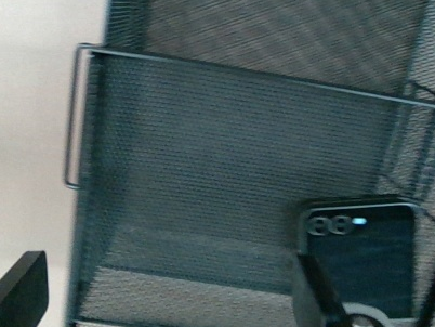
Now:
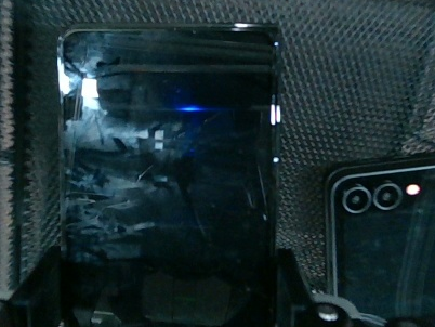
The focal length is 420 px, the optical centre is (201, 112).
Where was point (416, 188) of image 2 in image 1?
[361, 220]
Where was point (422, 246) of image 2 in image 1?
[366, 261]
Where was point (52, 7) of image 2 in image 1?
[121, 90]
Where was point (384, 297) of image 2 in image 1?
[339, 297]
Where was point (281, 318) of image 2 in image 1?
on the gripper
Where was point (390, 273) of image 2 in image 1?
[343, 280]
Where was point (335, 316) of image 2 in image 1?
on the gripper
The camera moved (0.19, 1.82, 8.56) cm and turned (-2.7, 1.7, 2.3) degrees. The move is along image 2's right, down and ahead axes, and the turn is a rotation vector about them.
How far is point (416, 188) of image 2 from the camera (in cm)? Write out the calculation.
In image 1: (361, 220)
Lens distortion: small
Without the rotation = (361, 220) rotated by (2.7, -1.7, -2.3) degrees = (349, 192)
Shift in x = 349 - 416 = -67 px
Pixels from centre = 349 - 201 = 148 px
Depth = (focal length * move right - pixels from centre * move ahead) / shift = (420 * 0.19 - 148 * 8.56) / (-67) = (79.8 - 1266.88) / (-67) = -1187.08 / (-67) = 17.7 cm
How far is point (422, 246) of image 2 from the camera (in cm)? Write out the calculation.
In image 1: (366, 261)
Lens distortion: small
Without the rotation = (366, 261) rotated by (2.7, -1.7, -2.3) degrees = (355, 231)
Shift in x = 355 - 422 = -67 px
Pixels from centre = 355 - 201 = 154 px
Depth = (focal length * move right - pixels from centre * move ahead) / shift = (420 * 0.19 - 154 * 8.56) / (-67) = (79.8 - 1318.24) / (-67) = -1238.44 / (-67) = 18.5 cm
